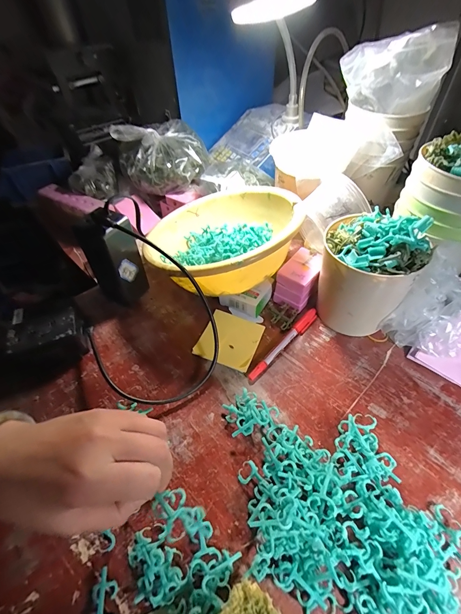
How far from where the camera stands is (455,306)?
35.1 cm

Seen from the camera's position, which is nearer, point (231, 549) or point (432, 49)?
point (231, 549)

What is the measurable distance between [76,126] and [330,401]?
724 mm

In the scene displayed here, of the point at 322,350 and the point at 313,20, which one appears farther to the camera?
the point at 313,20

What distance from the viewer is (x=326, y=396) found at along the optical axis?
34.2 cm

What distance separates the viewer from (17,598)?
235mm

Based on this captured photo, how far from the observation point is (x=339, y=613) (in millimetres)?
226

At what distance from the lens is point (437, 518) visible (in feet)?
0.857

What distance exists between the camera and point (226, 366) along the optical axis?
36.5 cm

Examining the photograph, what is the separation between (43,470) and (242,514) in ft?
0.578

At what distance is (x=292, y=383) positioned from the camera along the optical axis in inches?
13.91

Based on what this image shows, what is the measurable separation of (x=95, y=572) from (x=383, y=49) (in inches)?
25.61

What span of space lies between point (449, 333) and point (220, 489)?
12.11 inches

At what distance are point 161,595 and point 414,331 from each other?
372 millimetres

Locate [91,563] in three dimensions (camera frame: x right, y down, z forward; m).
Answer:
(-0.118, 0.217, 0.248)

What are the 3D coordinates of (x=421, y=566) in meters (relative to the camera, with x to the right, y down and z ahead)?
(0.138, 0.188, 0.213)

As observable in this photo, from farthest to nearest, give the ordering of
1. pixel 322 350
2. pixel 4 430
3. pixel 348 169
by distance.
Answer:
1. pixel 348 169
2. pixel 322 350
3. pixel 4 430

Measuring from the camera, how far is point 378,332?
0.396 metres

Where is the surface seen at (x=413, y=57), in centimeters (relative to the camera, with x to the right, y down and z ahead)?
(22.9, -31.3, 36.9)

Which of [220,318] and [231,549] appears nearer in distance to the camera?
[231,549]

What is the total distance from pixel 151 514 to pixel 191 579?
0.203ft

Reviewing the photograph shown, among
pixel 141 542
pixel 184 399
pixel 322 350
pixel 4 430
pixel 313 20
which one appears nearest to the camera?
pixel 4 430

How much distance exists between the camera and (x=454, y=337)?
345 mm
